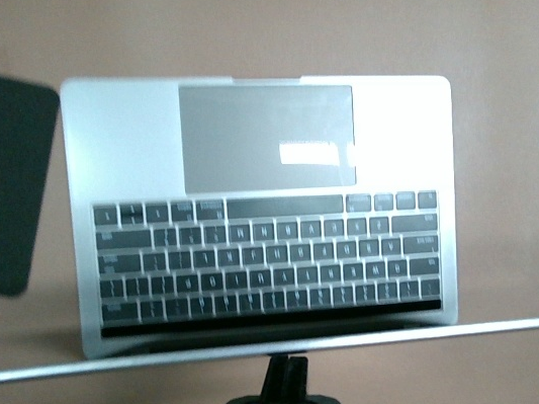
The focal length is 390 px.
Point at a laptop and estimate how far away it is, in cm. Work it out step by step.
Location: (248, 212)
Edge pixels: (72, 218), (454, 203)
Size in pixels = √((454 - 72)² + (218 - 203)²) = 382 px
True size ≈ 30.6 cm
Depth = focal length × true size / size in pixels = 390 × 30.6 / 382 = 31.2 cm
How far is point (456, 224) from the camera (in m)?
0.339
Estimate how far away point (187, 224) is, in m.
0.304
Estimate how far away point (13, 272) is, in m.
0.293
